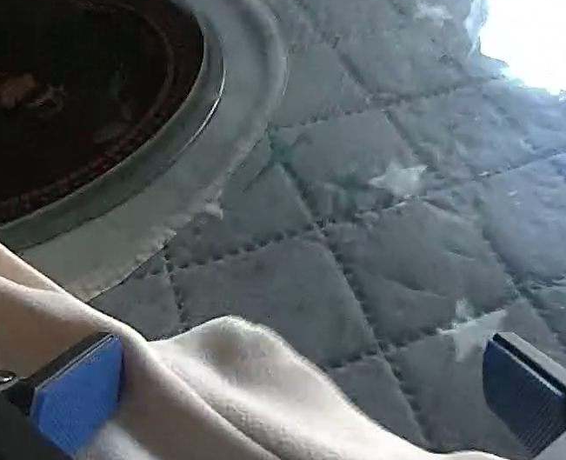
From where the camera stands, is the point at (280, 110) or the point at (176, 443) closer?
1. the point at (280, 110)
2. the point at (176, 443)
2
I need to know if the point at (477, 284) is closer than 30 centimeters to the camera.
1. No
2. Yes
2
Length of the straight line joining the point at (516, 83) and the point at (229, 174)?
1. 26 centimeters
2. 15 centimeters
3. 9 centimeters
2
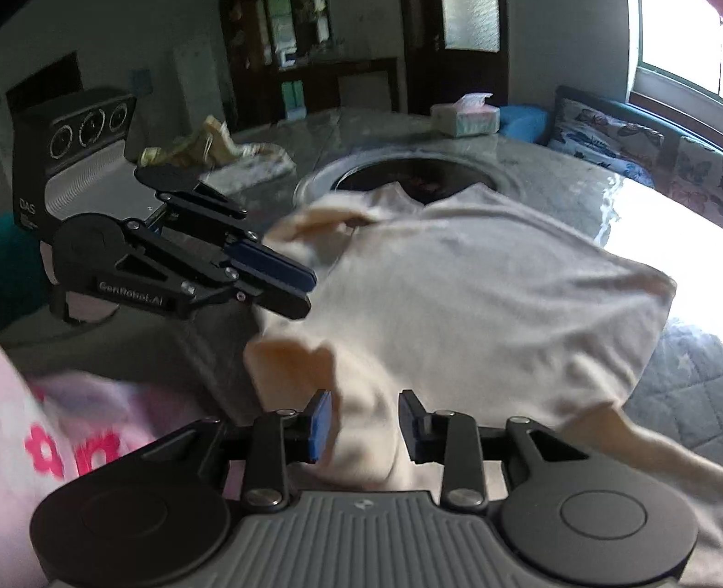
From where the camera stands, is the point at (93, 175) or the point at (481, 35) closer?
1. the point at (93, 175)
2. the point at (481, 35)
1
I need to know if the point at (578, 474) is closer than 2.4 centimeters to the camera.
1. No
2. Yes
1
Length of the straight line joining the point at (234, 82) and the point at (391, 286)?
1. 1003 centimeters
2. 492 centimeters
2
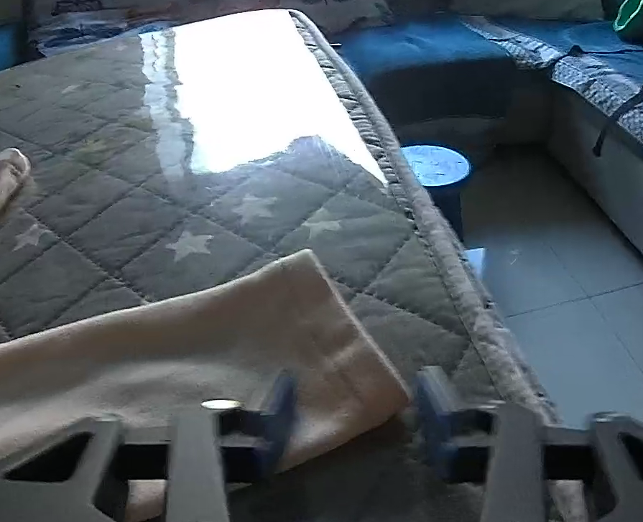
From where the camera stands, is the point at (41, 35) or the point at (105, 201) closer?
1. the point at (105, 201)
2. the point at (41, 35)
1
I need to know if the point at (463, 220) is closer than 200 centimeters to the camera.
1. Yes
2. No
1
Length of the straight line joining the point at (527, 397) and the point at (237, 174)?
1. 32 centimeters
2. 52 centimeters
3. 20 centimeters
3
